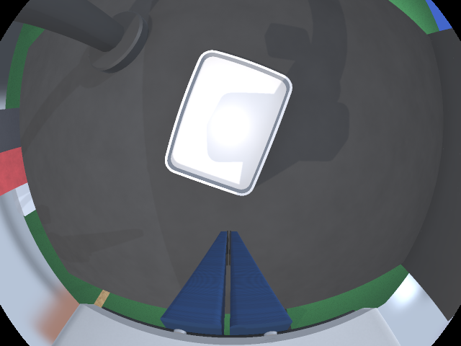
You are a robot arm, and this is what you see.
- Is 360 mm more than the distance from the fingertips to point (168, 5)?
- Yes.
- Is 200 mm more than the distance from the fingertips to the tray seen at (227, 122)?
- Yes.
- Is 60 mm more than the distance from the fingertips to point (189, 234)?
- No.
